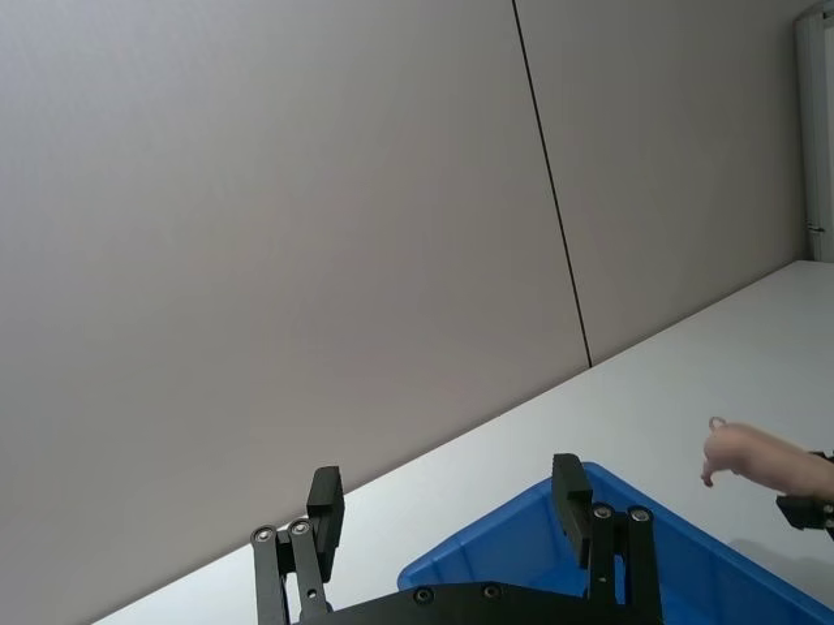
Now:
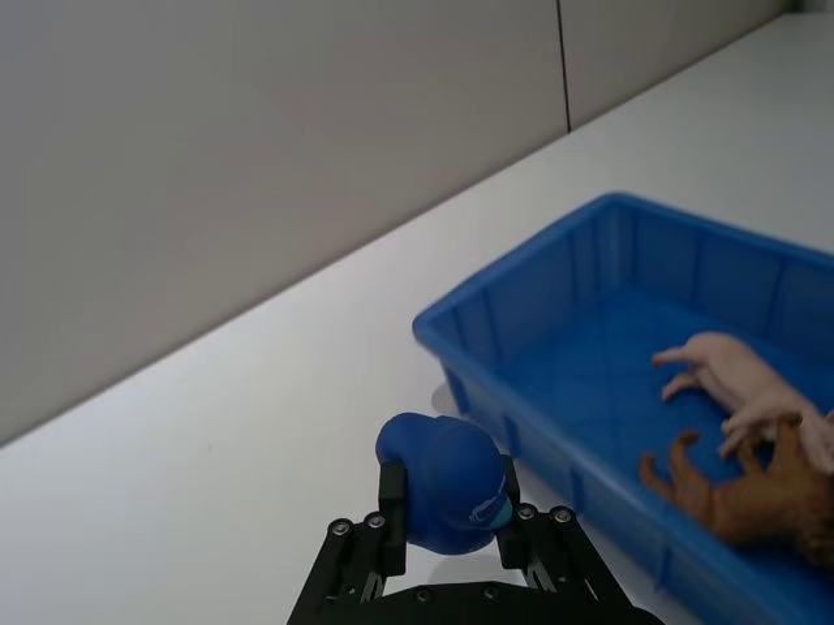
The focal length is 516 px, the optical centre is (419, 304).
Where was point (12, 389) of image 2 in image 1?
[91, 582]
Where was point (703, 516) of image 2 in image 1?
out of view
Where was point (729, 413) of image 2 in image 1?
out of view
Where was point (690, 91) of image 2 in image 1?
[702, 332]
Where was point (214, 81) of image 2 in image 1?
[284, 343]
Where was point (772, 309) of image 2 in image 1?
[717, 595]
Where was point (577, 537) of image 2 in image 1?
on the gripper
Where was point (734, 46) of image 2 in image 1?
[749, 287]
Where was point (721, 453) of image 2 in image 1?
out of view
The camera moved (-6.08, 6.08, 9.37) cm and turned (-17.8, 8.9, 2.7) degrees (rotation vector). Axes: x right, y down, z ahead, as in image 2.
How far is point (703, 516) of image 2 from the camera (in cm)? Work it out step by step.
Match in image 1: out of view, so can't triangulate
Estimated depth ≈ 21.2 cm
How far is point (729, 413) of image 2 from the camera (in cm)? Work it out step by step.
Match in image 1: out of view, so can't triangulate
Estimated depth ≈ 26.4 cm
